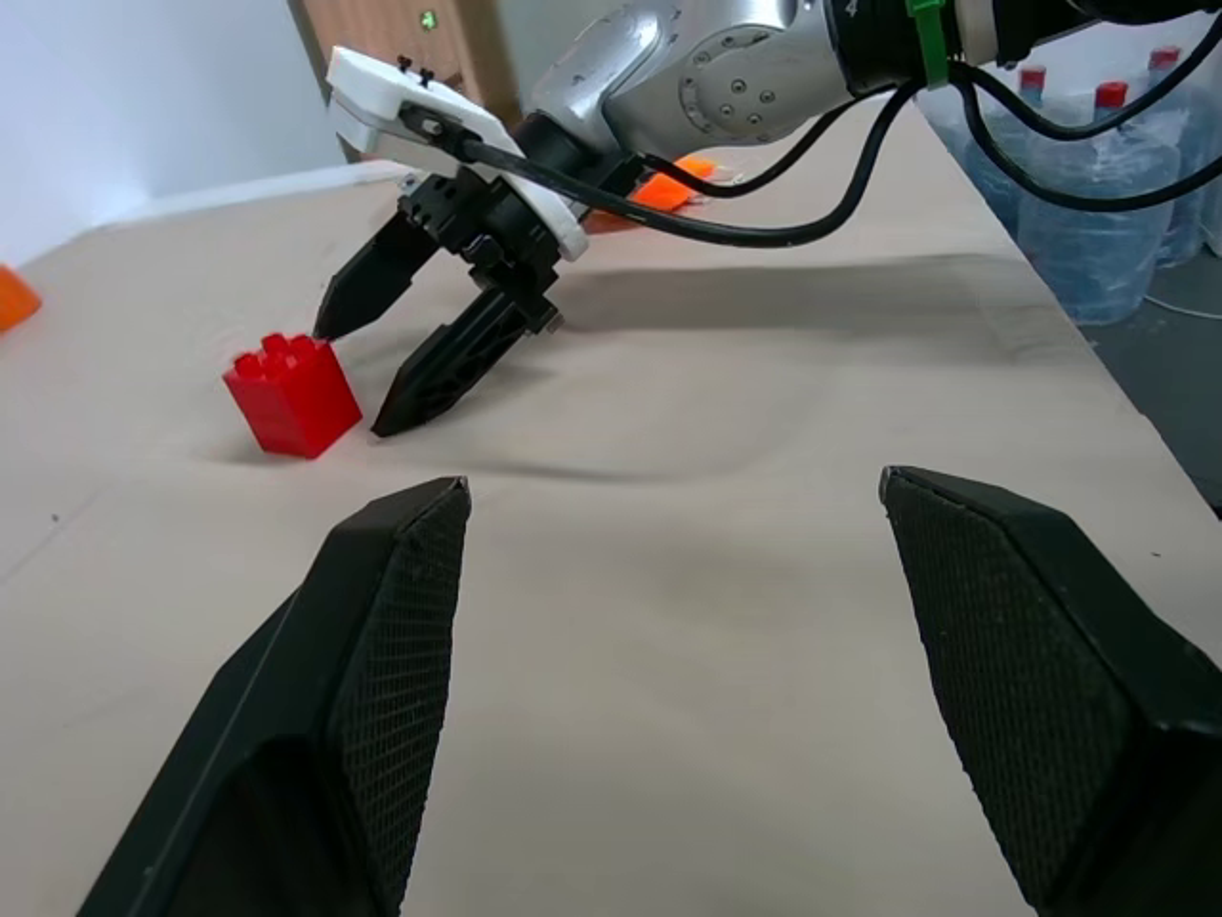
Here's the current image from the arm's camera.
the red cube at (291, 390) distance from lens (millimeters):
283
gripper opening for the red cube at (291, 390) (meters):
0.042
